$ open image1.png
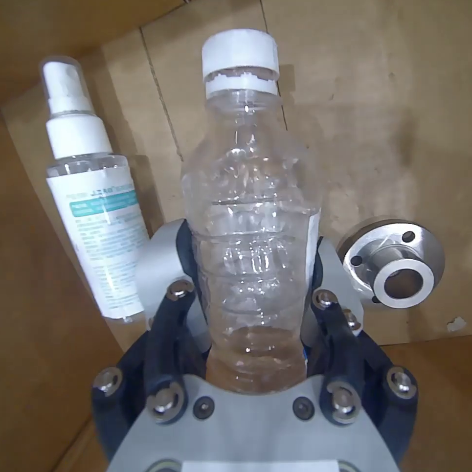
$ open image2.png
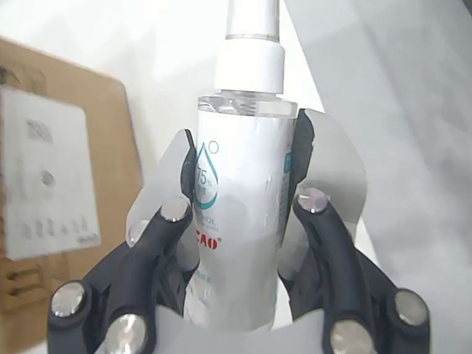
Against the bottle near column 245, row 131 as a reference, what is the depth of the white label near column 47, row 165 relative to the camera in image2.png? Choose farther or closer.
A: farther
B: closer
A
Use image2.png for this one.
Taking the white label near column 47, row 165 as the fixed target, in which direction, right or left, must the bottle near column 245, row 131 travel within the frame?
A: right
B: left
B
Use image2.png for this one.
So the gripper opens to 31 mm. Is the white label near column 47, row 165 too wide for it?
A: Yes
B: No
A
